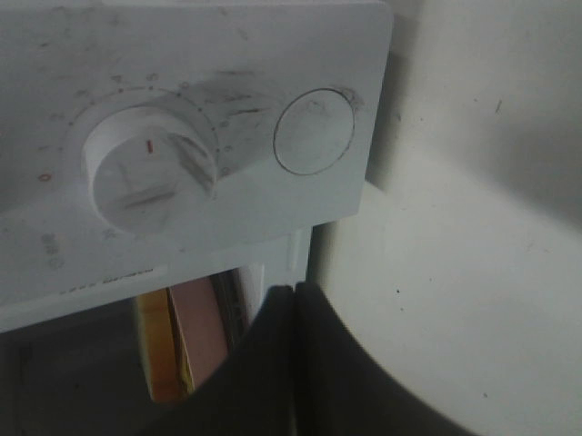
What's the depth to the round button at pixel x=314, y=131? Answer: 6.7 inches.
Find a dial. Give the pixel, then the depth in inches. Answer: x=146, y=173, 5.1 inches
